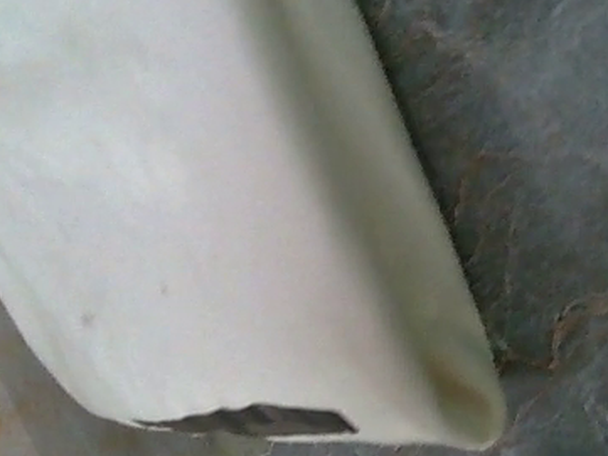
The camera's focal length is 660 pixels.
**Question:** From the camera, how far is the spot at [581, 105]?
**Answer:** About 3.0 inches.

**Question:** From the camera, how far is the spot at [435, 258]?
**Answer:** About 3.9 inches.

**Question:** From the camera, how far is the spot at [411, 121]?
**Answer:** About 4.0 inches.

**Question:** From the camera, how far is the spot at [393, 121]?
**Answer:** About 3.9 inches.

